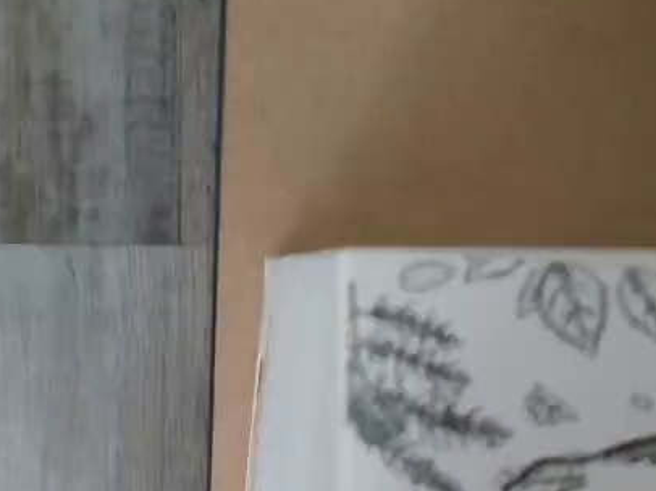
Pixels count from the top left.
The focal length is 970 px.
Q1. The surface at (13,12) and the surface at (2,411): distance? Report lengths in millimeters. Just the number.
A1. 144

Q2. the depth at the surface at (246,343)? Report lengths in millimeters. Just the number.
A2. 278

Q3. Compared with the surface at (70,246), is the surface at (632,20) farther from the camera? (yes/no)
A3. No

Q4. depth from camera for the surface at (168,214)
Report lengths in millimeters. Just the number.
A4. 352

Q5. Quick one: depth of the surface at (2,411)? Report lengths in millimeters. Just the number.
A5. 346

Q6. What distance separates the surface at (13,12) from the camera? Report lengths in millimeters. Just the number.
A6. 349

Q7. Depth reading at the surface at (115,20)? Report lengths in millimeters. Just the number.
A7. 352

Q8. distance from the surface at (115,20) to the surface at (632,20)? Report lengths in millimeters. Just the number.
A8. 176

